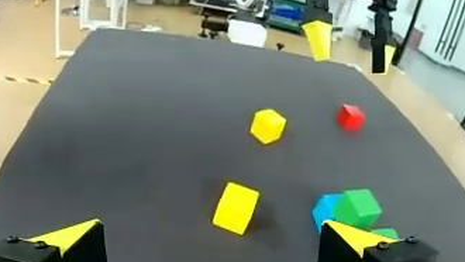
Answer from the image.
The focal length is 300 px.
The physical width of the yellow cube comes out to 3cm.
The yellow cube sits 25cm from the camera.
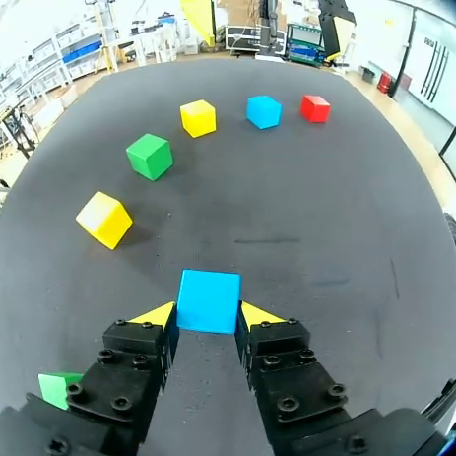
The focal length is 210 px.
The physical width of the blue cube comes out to 3cm.
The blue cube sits 10cm from the camera.
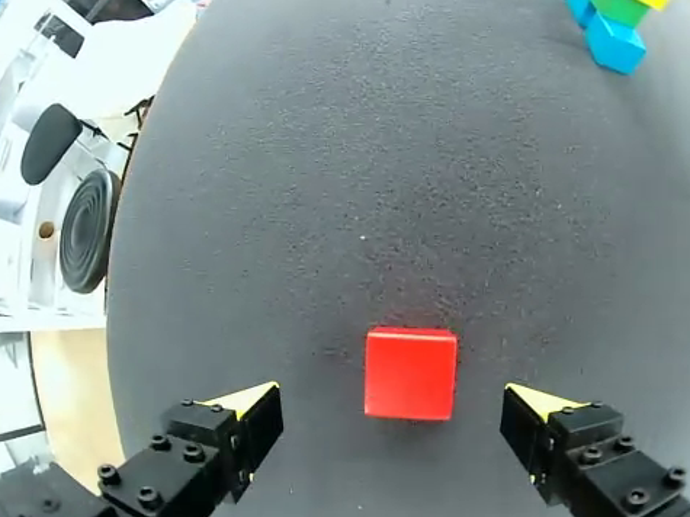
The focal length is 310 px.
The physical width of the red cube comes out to 3cm.
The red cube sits 10cm from the camera.
